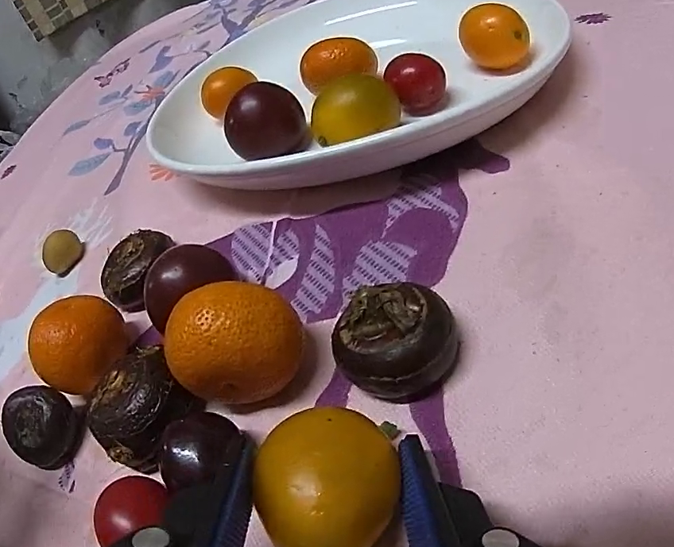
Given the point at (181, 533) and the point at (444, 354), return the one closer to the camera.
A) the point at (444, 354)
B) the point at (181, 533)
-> B)
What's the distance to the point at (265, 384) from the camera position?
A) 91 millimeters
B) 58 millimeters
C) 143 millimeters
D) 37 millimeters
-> C)
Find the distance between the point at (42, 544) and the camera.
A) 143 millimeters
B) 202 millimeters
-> A)
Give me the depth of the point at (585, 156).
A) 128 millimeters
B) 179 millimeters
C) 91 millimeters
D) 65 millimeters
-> B)
